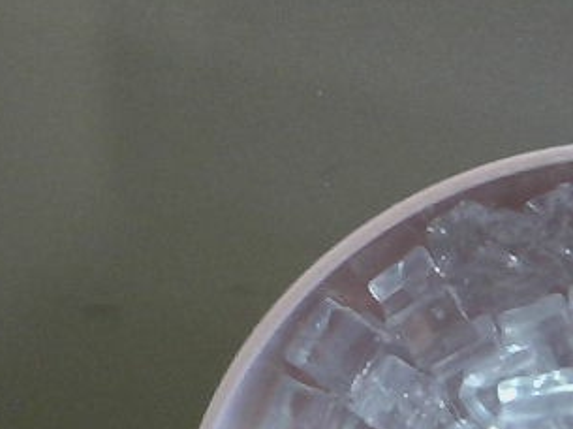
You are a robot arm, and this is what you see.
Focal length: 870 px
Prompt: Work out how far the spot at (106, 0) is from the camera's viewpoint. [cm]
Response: It's 28.5 cm away.

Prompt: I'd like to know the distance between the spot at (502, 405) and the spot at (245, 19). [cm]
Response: About 14.4 cm, straight-line.

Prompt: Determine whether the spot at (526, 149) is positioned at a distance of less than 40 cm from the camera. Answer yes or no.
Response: yes

